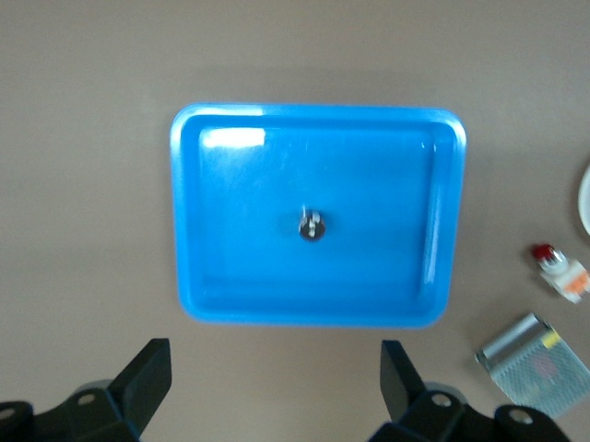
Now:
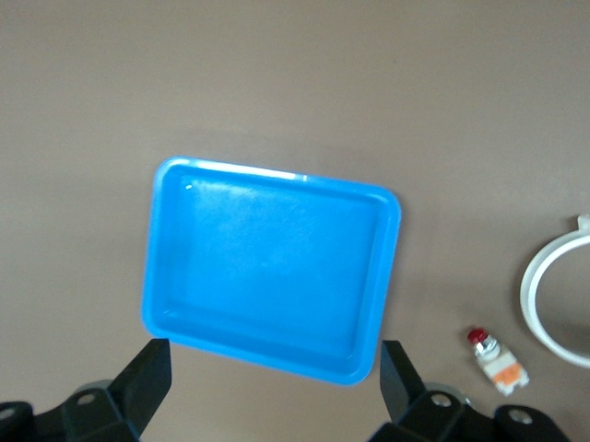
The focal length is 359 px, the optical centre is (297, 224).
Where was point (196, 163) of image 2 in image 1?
[218, 110]
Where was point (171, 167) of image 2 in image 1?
[188, 119]
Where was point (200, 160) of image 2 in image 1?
[222, 106]
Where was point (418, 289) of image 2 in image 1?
[481, 215]
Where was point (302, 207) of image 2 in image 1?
[349, 146]
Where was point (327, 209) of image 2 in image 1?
[377, 144]
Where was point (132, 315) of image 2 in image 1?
[163, 301]
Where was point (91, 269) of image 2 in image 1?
[101, 258]
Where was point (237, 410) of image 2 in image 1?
[301, 376]
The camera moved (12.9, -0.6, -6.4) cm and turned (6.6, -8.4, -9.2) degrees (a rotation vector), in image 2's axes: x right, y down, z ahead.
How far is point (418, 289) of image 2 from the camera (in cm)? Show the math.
In image 1: (481, 215)
Lens distortion: small
Without the rotation = (481, 215) rotated by (-6.6, 8.4, 9.2) degrees = (551, 295)
Parallax in x = 551 - 418 = 133 px
Pixels from centre = 551 - 297 = 254 px
Depth = (focal length · move right - pixels from centre · move ahead) / parallax = (359 · 12.9 - 254 · (-6.4)) / 133 = (4631.1 - (-1625.6)) / 133 = 6256.7 / 133 = 47.0 cm
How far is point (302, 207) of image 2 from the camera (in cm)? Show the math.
In image 1: (349, 146)
Lens distortion: small
Without the rotation = (349, 146) rotated by (-6.6, 8.4, 9.2) degrees = (412, 200)
Parallax in x = 412 - 302 = 110 px
Pixels from centre = 412 - 297 = 115 px
Depth = (focal length · move right - pixels from centre · move ahead) / parallax = (359 · 12.9 - 115 · (-6.4)) / 110 = (4631.1 - (-736)) / 110 = 5367.1 / 110 = 48.8 cm
